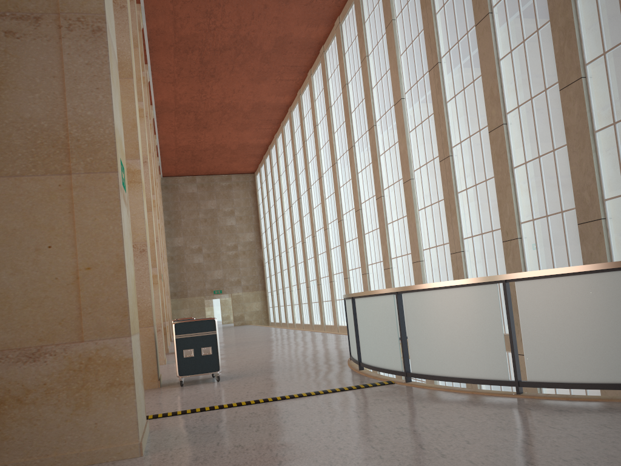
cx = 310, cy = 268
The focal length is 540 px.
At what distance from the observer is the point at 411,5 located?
2167 cm

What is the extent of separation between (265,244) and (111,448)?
5371 cm

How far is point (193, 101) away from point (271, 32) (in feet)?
35.9

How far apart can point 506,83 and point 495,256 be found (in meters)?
5.35

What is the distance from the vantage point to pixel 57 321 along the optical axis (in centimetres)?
646

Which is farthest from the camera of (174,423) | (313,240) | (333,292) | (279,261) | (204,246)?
(204,246)

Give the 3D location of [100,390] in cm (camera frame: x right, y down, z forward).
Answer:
(-254, 148, 648)

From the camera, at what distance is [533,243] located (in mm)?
15585

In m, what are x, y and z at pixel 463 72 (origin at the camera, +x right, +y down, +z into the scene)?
(5.24, -6.72, 18.42)

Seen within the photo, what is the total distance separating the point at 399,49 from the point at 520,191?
405 inches

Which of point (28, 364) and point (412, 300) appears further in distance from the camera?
point (412, 300)

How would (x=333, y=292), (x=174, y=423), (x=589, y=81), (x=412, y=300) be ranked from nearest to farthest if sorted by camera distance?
(x=174, y=423), (x=412, y=300), (x=589, y=81), (x=333, y=292)

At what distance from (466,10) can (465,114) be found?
132 inches

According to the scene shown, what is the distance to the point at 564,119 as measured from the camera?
1379 cm

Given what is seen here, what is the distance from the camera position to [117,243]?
6.68m

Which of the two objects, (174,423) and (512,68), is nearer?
(174,423)

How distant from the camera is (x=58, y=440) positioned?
6325 mm

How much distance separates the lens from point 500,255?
1720cm

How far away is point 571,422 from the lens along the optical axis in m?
6.06

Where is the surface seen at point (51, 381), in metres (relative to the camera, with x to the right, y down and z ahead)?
(-3.07, 1.35, 6.36)

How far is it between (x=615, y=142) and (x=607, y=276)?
7.05 meters

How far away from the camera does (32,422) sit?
20.6ft

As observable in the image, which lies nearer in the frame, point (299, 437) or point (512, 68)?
point (299, 437)
